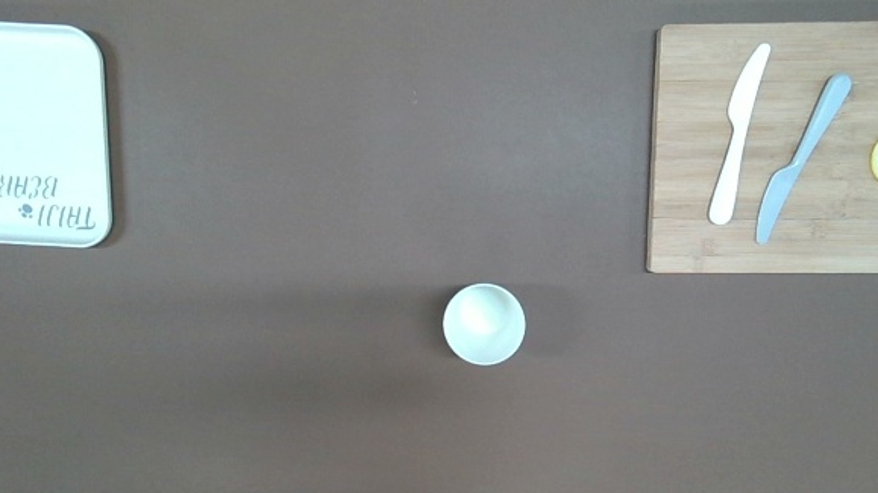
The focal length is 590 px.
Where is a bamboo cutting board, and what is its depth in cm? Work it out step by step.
Position in the image: (840, 222)
Edge pixels: (799, 23), (799, 272)
Span in the image = 272 - 23 = 249 px
Physical span ≈ 23.9 cm
Distance = focal length * physical span / span in the image = 590 * 23.9 / 249 = 56.6 cm
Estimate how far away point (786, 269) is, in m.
0.594
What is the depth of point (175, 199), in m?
0.614
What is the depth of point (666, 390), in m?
0.630
